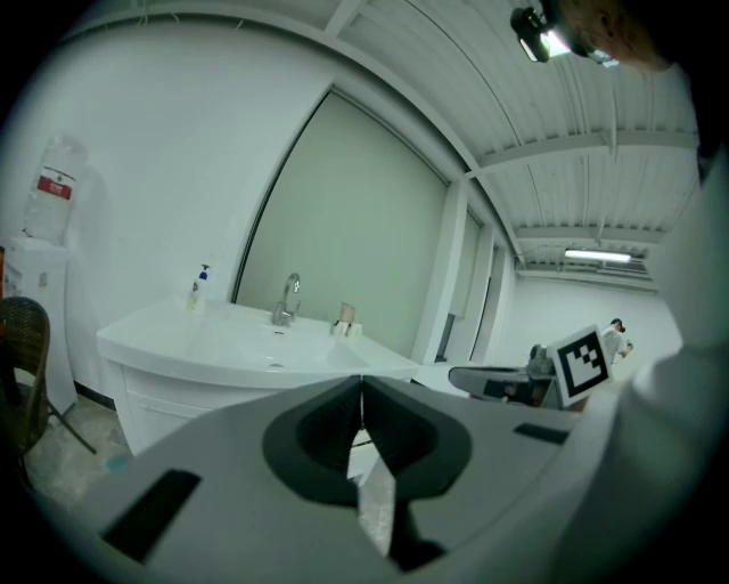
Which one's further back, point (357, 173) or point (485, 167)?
Point (485, 167)
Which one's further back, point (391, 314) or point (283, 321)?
Point (391, 314)
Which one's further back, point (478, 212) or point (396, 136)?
Point (478, 212)
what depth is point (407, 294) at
151 cm
